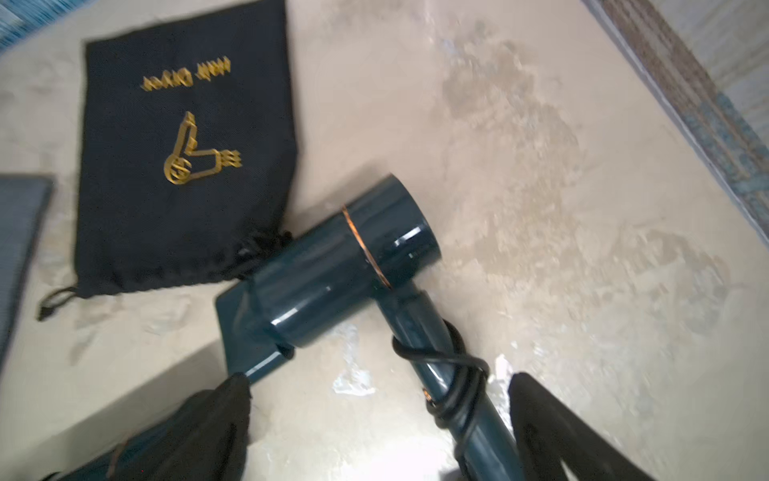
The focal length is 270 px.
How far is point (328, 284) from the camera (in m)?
0.179
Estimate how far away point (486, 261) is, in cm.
22.7
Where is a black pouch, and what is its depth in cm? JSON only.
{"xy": [188, 166], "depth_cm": 25.7}
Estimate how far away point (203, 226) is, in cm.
24.4
